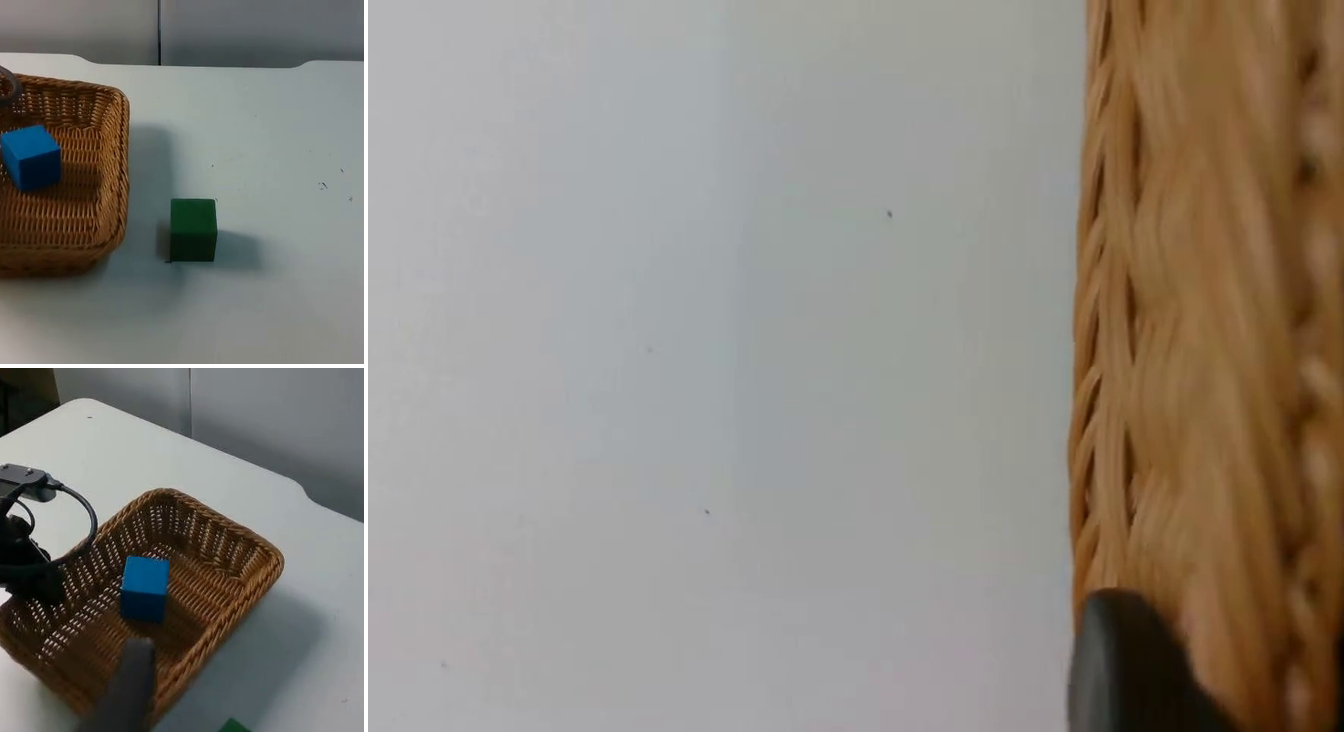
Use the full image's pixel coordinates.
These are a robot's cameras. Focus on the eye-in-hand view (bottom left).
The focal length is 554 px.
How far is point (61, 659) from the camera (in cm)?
61.7
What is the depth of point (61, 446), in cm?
98.3
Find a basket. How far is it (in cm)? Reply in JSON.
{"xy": [235, 559], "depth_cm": 68.0}
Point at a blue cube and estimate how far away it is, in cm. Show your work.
Pixel: (146, 587)
Endpoints: (141, 620), (147, 557)
Size in pixels = √((147 − 141)² + (620 − 557)²) = 63 px
Physical size ≈ 7.4 cm
Distance = focal length × physical size / size in pixels = 554 × 7.4 / 63 = 65.1 cm
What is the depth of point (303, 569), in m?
0.70
